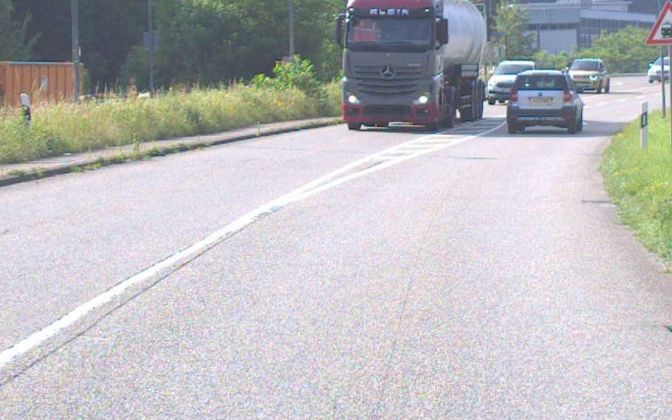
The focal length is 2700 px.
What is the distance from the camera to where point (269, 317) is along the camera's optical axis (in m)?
17.3

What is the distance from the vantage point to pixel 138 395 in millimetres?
13149

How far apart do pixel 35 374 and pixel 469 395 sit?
2.35 metres

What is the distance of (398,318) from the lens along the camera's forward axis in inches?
678

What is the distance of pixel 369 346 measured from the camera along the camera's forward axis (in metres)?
15.4

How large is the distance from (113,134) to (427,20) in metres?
22.4

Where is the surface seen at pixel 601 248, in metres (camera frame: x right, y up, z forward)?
(2.36, -0.34, 23.93)

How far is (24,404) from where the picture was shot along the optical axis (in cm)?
1268

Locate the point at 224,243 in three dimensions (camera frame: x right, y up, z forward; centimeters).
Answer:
(-101, -30, 2451)

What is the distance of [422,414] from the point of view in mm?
12349

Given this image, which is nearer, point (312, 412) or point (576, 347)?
point (312, 412)

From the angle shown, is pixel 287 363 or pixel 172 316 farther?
pixel 172 316

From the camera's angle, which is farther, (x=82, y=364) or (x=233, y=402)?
(x=82, y=364)

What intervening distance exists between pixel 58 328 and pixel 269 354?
1931mm

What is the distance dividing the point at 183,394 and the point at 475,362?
2140mm

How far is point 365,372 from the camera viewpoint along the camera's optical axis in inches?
558

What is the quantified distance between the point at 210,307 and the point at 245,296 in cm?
83

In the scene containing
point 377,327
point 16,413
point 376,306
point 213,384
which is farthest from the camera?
point 376,306

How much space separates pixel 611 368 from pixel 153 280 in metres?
6.51

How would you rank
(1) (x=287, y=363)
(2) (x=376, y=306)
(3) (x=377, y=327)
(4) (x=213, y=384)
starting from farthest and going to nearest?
1. (2) (x=376, y=306)
2. (3) (x=377, y=327)
3. (1) (x=287, y=363)
4. (4) (x=213, y=384)

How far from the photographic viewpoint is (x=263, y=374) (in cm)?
1396

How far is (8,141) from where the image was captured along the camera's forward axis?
142 ft

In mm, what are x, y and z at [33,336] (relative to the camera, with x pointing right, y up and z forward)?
(-1763, -728, 15843)
